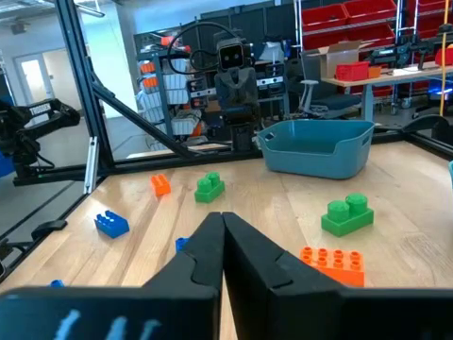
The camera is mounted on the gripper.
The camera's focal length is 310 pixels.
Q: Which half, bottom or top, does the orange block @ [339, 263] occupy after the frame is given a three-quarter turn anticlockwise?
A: bottom
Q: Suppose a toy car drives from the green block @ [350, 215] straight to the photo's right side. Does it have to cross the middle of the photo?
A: no
